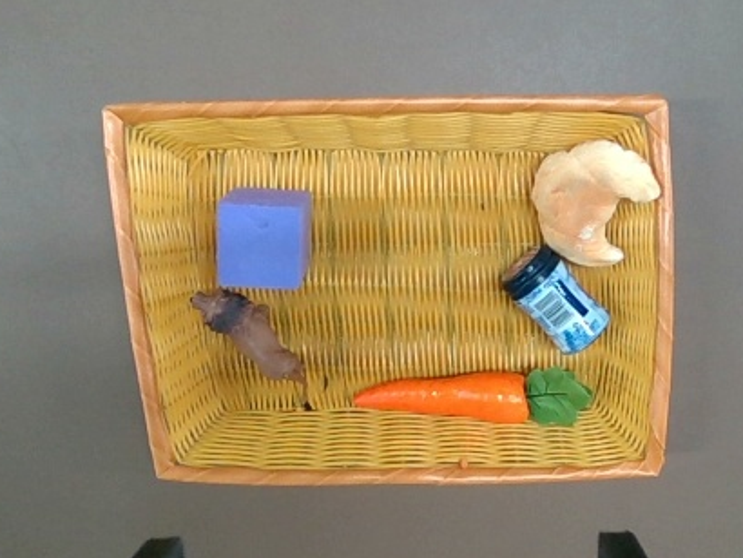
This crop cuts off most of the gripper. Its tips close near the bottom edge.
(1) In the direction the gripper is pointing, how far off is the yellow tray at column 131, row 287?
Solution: 13.6 in
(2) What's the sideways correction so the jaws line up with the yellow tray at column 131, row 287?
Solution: 8.2 in left
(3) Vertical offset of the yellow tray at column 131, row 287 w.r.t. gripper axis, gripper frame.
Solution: 0.9 in up
